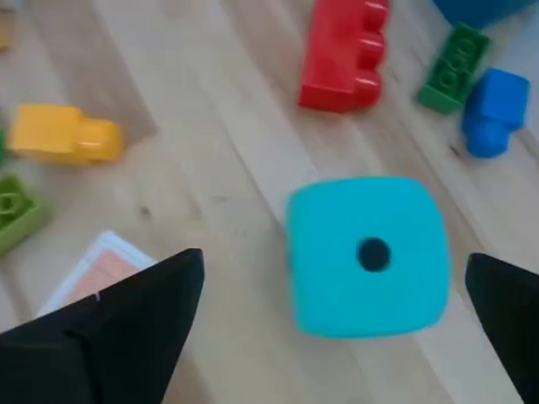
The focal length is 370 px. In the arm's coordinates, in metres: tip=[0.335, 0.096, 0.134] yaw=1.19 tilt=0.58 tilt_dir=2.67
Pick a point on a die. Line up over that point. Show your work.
Die: at (368, 257)
Where the gripper would land: (316, 273)
Offset right in the image ≈ 0.025 m
Offset up in the image ≈ 0.008 m
Image right, in the arm's axes = (cos(yaw), sin(yaw)) = (cos(1.19), sin(1.19)) = (0.372, 0.928)
Image up, in the arm's axes = (-sin(yaw), cos(yaw)) = (-0.928, 0.372)
Move = offset right × image right + offset up × image up = 0.025 × (0.372, 0.928) + 0.008 × (-0.928, 0.372) = (0.002, 0.026) m
New position = tip + move = (0.335, 0.096) + (0.002, 0.026) = (0.337, 0.122) m
Length of the move = √(0.002² + 0.026²) = 0.026 m
Lined up before the move (within 0.02 m)? 0.026 ≥ 0.02, so no
